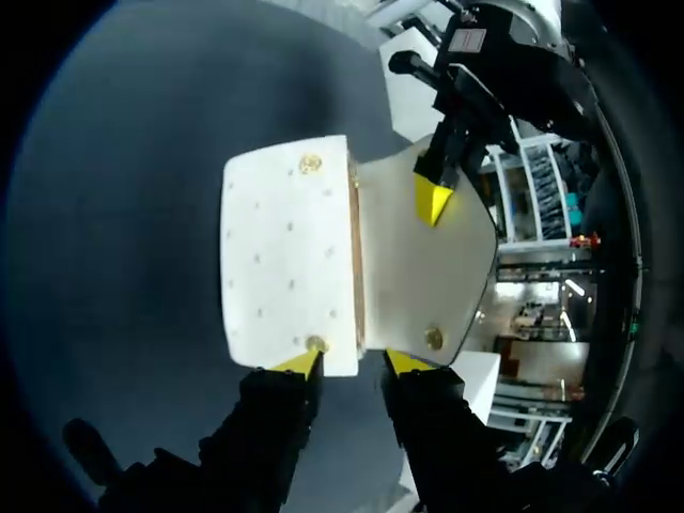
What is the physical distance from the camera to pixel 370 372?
354mm

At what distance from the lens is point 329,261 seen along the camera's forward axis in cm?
17.0

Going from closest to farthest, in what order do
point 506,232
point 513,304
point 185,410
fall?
point 185,410
point 506,232
point 513,304

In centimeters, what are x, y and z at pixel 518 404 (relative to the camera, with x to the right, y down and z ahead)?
(192.6, 161.1, 174.0)

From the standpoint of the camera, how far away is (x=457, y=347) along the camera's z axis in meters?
0.15

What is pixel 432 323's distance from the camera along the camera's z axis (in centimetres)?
16.7

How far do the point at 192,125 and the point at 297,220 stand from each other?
0.19m

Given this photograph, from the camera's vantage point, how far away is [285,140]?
0.26 m

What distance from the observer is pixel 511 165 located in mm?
2143

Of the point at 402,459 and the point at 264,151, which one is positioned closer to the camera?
the point at 264,151

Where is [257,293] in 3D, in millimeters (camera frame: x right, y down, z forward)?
(-82, 23, 180)

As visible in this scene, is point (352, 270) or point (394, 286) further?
point (394, 286)

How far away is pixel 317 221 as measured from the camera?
0.17 meters

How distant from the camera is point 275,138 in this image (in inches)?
9.95

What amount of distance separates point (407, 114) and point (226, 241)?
44.9 centimetres

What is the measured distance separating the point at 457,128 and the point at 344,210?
0.346 feet

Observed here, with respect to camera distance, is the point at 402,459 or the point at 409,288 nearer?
the point at 409,288

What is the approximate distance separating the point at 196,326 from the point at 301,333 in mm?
121

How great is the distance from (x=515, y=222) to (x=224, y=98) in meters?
2.83

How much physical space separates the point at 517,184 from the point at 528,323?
8.469ft

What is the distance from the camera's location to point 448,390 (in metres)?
0.07

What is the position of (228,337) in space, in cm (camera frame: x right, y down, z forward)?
(-11.9, 6.8, 18.5)

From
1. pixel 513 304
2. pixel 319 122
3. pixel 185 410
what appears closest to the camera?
pixel 185 410
